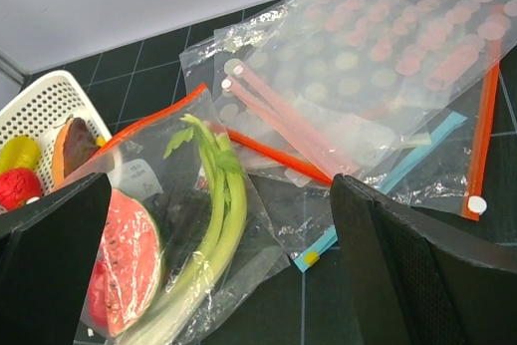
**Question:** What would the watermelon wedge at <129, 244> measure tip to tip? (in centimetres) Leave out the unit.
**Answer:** 12.0

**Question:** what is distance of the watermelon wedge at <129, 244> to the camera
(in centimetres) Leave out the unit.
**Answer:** 38.9

